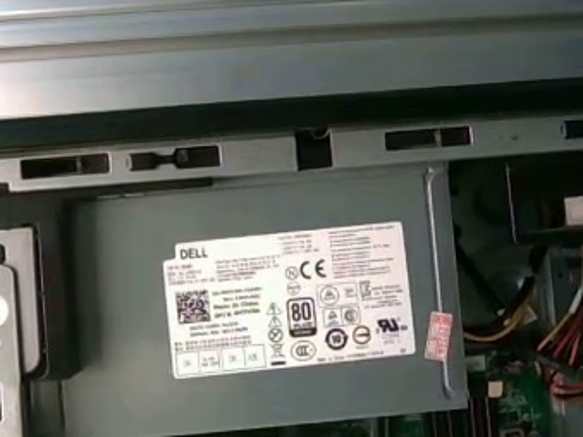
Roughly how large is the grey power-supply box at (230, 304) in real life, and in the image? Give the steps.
Real size ≈ 12.1 cm
Edge pixels: (77, 318), (456, 284)
Size in the image = √((456 - 77)² + (318 - 284)²) = 381 px
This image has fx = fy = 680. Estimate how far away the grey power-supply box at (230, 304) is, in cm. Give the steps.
Depth = focal length × real size / size in the image = 680 × 12.1 / 381 = 21.6 cm
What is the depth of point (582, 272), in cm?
32.2
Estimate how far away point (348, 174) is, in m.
0.218
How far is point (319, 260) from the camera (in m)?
0.217
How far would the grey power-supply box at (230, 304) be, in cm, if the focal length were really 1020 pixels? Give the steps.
Depth = focal length × real size / size in the image = 1020 × 12.1 / 381 = 32.4 cm
